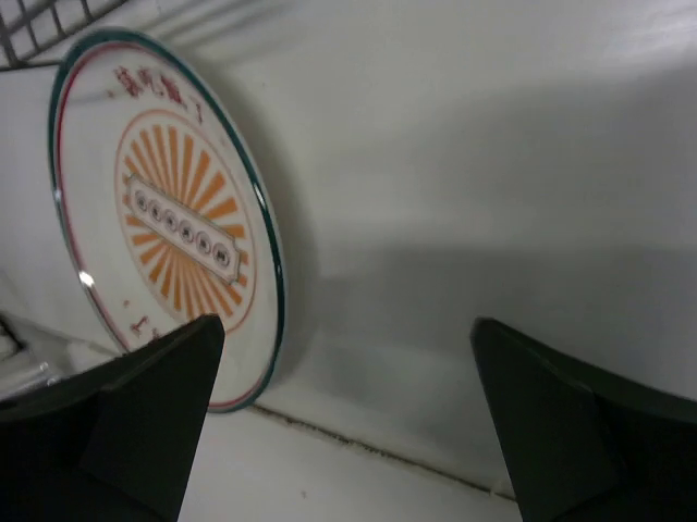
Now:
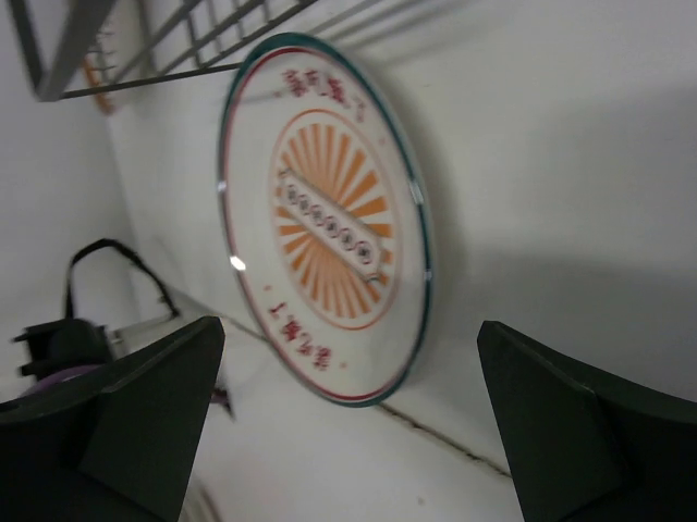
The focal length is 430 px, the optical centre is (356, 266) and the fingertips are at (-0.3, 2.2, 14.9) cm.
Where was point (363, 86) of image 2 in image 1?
[196, 85]
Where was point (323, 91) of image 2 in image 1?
[160, 91]
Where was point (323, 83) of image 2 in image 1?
[158, 82]
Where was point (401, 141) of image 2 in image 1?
[241, 142]
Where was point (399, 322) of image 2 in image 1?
[262, 321]
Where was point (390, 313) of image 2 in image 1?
[251, 313]
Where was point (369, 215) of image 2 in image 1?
[221, 217]
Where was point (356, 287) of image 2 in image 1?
[218, 291]
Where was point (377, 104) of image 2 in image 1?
[213, 105]
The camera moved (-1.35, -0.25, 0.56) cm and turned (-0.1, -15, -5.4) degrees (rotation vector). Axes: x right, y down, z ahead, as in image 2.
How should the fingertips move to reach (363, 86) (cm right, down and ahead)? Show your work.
Match in image 1: (196, 85)
Lens distortion: small
With the camera's turn undone = (196, 85) rotated by (0.1, 15, 5.4) degrees = (331, 86)
Shift in x = 331 - 363 = -32 px
Pixels from centre = 331 - 356 = -25 px
Depth = (focal length * move right - pixels from centre * move ahead) / shift = (430 * (-1.35) - (-25) * 0.56) / (-32) = (-580.5 - (-14)) / (-32) = -566.5 / (-32) = 17.7 cm
Right of the camera = (x - centre x) * depth / focal length = (363 - 356) * 17.7 / 430 = 0.3 cm
Down from the camera = (y - centre y) * depth / focal length = (86 - 266) * 17.7 / 430 = -7.4 cm
Offset = (right, down, depth) - fingertips = (0.3, -7.4, 17.7) - (-0.3, 2.2, 14.9) = (0.6, -9.6, 2.8) cm
Between the fingers? no
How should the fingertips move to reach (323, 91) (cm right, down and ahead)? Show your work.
Match in image 1: (160, 91)
Lens distortion: small, but the parallax is too slight for a reliable depth
Depth: about 21.5 cm
Right of the camera = (x - centre x) * depth / focal length = (323 - 356) * 21.5 / 430 = -1.6 cm
Down from the camera = (y - centre y) * depth / focal length = (91 - 266) * 21.5 / 430 = -8.8 cm
Offset = (right, down, depth) - fingertips = (-1.6, -8.8, 21.5) - (-0.3, 2.2, 14.9) = (-1.3, -11.0, 6.6) cm
Between the fingers? no
